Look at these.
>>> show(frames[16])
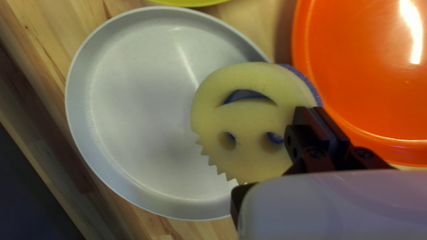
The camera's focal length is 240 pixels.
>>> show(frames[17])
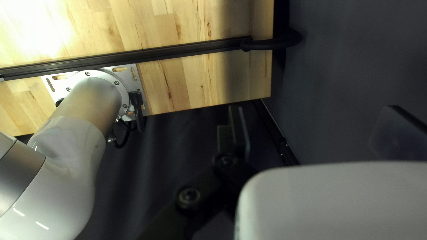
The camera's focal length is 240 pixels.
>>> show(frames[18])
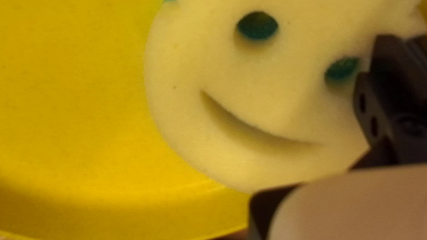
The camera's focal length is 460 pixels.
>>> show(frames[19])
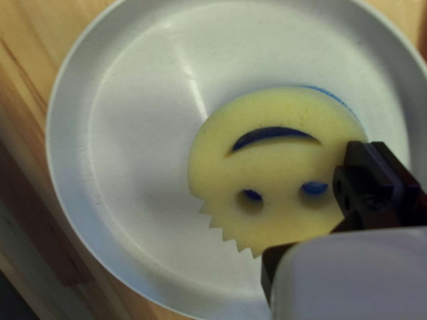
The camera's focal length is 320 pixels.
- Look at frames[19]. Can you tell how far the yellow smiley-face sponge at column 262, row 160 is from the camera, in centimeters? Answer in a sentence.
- The camera is separated from the yellow smiley-face sponge at column 262, row 160 by 16 cm.
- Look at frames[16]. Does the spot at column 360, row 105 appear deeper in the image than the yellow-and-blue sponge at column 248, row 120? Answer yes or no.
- yes
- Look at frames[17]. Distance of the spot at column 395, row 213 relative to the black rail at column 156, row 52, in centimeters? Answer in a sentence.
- The vector from the black rail at column 156, row 52 to the spot at column 395, row 213 has a length of 46 cm.
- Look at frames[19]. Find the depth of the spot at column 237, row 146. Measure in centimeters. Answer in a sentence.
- The spot at column 237, row 146 has a depth from the camera of 16 cm.
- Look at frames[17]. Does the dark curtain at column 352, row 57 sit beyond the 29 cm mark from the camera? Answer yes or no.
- yes
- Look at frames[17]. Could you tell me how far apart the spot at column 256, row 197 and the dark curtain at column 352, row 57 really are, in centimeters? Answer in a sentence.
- The direct distance between the spot at column 256, row 197 and the dark curtain at column 352, row 57 works out to 38 cm.
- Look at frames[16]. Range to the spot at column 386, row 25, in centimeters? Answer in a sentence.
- The camera is separated from the spot at column 386, row 25 by 21 cm.
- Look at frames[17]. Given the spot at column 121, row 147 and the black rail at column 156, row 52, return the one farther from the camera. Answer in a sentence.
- Depth comparison of the spot at column 121, row 147 and the black rail at column 156, row 52: the farther is the spot at column 121, row 147.
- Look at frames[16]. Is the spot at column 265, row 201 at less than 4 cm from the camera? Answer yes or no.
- no
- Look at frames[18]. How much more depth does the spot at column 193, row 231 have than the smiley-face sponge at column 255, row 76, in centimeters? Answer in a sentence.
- The depth of the spot at column 193, row 231 exceeds that of the smiley-face sponge at column 255, row 76 by 8 cm.
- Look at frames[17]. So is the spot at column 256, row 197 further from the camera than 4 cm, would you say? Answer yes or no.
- yes
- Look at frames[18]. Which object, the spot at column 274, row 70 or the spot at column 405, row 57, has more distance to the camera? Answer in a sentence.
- Of the spot at column 274, row 70 and the spot at column 405, row 57, the one sitting further away is the spot at column 274, row 70.
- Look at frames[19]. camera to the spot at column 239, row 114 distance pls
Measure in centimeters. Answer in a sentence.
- The camera's distance to the spot at column 239, row 114 comes out to 15 cm.
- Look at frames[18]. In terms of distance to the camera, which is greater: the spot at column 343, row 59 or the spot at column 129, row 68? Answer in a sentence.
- Between the spot at column 343, row 59 and the spot at column 129, row 68, the more distant from the lens is the spot at column 129, row 68.
